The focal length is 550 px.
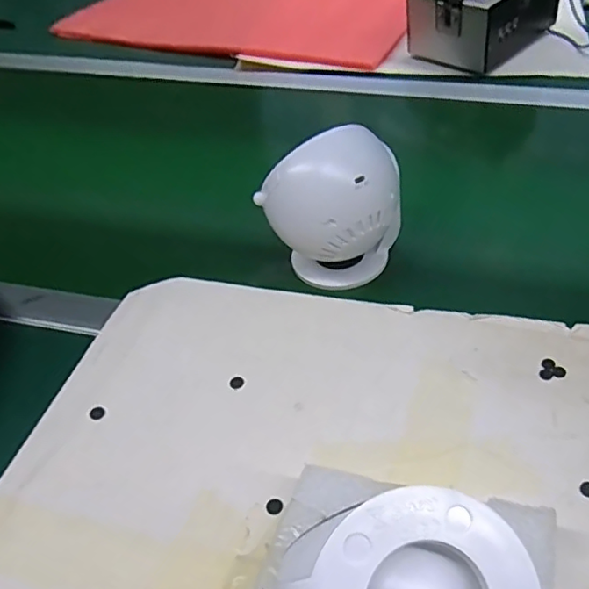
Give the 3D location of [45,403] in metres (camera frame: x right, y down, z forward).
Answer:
(-0.183, 0.084, 0.434)

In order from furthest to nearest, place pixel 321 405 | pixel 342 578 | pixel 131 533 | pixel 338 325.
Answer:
pixel 338 325
pixel 321 405
pixel 131 533
pixel 342 578

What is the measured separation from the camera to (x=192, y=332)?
1.507 ft

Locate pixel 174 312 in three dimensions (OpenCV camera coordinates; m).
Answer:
(-0.097, 0.018, 0.479)

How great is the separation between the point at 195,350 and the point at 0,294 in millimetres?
220

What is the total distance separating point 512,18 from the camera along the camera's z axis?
0.712 m

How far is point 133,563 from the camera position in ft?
1.095

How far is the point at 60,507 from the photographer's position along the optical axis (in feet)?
1.213

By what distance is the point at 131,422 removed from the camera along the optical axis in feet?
1.343

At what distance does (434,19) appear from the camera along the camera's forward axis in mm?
748

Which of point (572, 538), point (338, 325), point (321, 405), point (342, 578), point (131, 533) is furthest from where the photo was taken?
point (338, 325)

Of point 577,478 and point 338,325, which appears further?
point 338,325

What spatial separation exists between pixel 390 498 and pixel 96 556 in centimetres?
23.3

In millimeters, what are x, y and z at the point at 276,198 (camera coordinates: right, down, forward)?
(-11, -71, 446)

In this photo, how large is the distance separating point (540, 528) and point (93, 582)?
0.265 m

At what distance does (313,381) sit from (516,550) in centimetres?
23.5

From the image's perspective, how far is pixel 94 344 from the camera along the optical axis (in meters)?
0.472

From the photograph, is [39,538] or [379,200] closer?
[39,538]

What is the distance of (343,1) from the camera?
0.979 metres

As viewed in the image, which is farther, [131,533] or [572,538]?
[131,533]

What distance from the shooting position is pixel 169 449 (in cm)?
38.8

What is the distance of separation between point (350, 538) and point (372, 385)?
8.55 inches

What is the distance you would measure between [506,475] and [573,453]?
1.94 inches
